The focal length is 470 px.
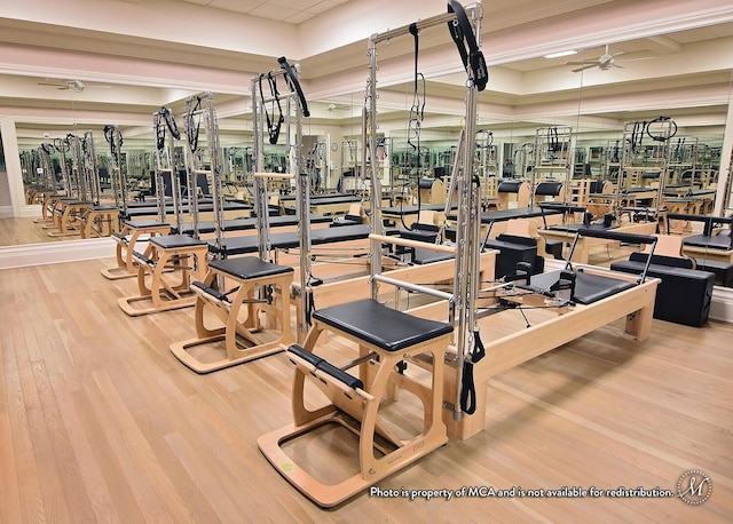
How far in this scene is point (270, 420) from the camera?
2221 mm

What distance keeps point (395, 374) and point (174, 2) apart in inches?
209

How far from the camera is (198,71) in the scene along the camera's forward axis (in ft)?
20.8

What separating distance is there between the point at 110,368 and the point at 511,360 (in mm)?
2271

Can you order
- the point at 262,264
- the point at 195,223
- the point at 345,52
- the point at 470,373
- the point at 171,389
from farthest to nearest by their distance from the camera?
1. the point at 345,52
2. the point at 195,223
3. the point at 262,264
4. the point at 171,389
5. the point at 470,373

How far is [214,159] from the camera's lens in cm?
379

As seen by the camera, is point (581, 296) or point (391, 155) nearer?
point (581, 296)

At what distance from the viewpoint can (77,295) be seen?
432cm

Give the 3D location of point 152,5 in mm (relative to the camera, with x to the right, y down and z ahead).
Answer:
(-2388, -2875, 5258)

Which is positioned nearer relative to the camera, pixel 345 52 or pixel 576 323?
pixel 576 323

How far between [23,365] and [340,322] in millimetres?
2220

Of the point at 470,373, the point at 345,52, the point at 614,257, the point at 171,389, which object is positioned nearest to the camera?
the point at 470,373

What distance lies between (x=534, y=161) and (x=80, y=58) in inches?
221

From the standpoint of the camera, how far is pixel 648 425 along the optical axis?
7.20 feet

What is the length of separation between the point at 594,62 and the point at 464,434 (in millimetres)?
3920

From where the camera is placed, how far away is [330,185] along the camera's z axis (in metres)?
8.84

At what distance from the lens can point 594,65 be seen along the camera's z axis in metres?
4.44

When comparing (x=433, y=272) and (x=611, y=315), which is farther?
(x=433, y=272)

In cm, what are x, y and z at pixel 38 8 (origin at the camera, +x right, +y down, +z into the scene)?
(-327, -253, 469)

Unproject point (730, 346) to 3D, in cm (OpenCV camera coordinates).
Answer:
(244, 56, 315)

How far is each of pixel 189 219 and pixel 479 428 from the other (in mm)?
5795

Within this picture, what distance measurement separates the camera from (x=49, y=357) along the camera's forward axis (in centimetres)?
295

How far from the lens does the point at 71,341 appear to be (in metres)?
3.21
